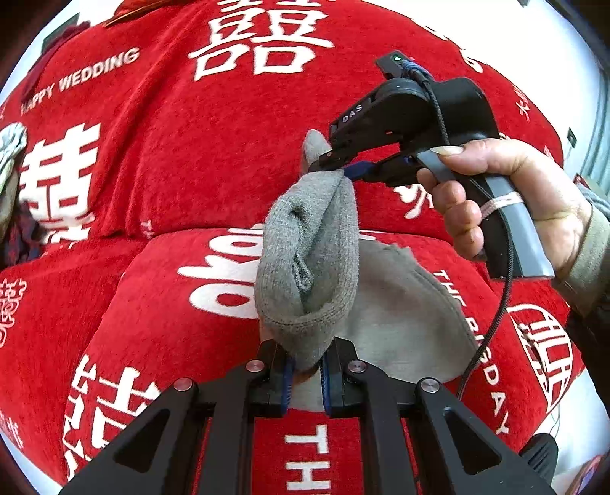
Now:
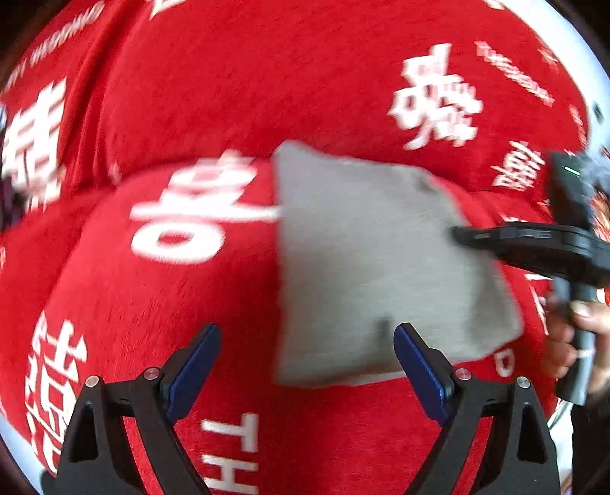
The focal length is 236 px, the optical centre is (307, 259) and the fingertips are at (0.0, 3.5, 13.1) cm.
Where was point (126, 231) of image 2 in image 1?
[175, 284]
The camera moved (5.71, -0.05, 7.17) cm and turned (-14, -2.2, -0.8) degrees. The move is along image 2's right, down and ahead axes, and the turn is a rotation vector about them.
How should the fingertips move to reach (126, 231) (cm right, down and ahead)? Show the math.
In image 1: (175, 284)
Lens distortion: too large to triangulate
Depth ≈ 23.2 cm
Right of the camera ≈ -23.0 cm
Down from the camera ≈ -3.6 cm
From the fingertips = (right, down, depth) − fingertips = (-23.0, -3.6, 23.2) − (0.0, 3.5, 13.1) = (-23.0, -7.1, 10.1) cm
Between the fingers? no
